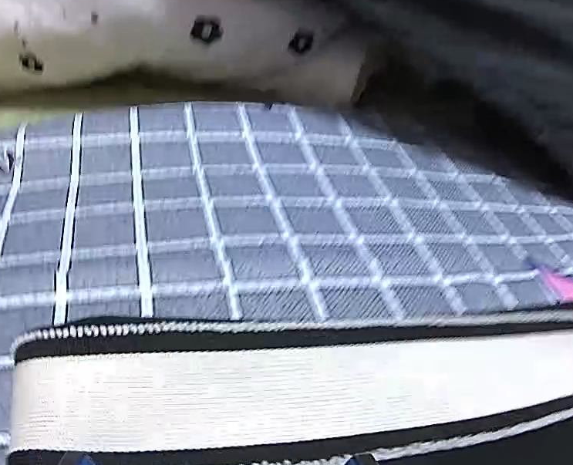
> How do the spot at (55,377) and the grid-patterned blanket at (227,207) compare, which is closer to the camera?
The spot at (55,377).
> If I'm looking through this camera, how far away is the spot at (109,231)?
26.1cm.
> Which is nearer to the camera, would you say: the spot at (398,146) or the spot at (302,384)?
The spot at (302,384).
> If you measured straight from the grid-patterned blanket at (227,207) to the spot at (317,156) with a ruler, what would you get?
9.9cm.
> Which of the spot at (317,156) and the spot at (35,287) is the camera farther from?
The spot at (317,156).
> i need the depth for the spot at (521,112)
37.0cm.
